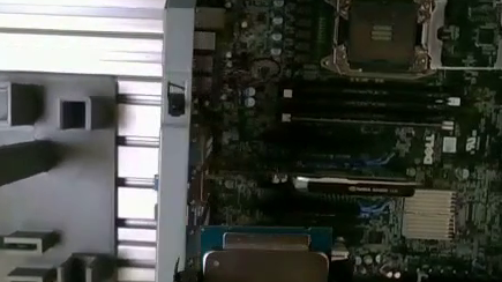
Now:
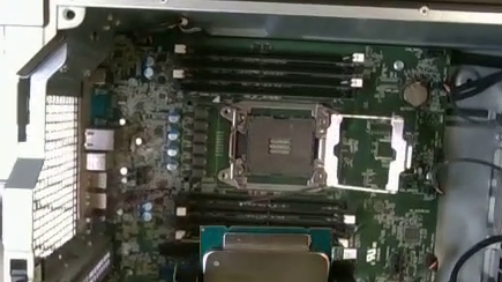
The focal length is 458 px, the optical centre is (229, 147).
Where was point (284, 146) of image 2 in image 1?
[386, 32]
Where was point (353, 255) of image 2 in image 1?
[453, 144]
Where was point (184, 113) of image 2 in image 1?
[287, 0]
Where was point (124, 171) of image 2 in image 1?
[229, 55]
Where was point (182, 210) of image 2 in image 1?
[289, 92]
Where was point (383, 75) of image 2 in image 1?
out of view
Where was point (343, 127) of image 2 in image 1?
[447, 10]
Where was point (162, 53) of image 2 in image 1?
out of view
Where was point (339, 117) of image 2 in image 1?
out of view
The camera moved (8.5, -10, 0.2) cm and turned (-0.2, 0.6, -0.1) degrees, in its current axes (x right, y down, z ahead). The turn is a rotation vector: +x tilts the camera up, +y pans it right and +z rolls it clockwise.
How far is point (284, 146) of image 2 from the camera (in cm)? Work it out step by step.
In image 1: (386, 32)
Lens distortion: small
With the camera's turn undone = (386, 32) rotated by (0.2, -0.6, 0.1) degrees = (381, 31)
Disparity in y = 31 - 146 = -115 px
Pixels from centre = 31 - 147 = -116 px
Depth = (focal length * move down - pixels from centre * move ahead) / disparity = (458 * (-10) - (-116) * 0.2) / (-115) = (-4580 - (-23.2)) / (-115) = -4556.8 / (-115) = 39.6 cm
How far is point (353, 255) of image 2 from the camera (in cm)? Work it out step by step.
In image 1: (453, 144)
Lens distortion: small
With the camera's turn undone = (453, 144) rotated by (0.2, -0.6, 0.1) degrees = (447, 143)
Disparity in y = 143 - 255 = -112 px
Pixels from centre = 143 - 147 = -4 px
Depth = (focal length * move down - pixels from centre * move ahead) / disparity = (458 * (-10) - (-4) * 0.2) / (-112) = (-4580 - (-0.8)) / (-112) = -4579.2 / (-112) = 40.9 cm
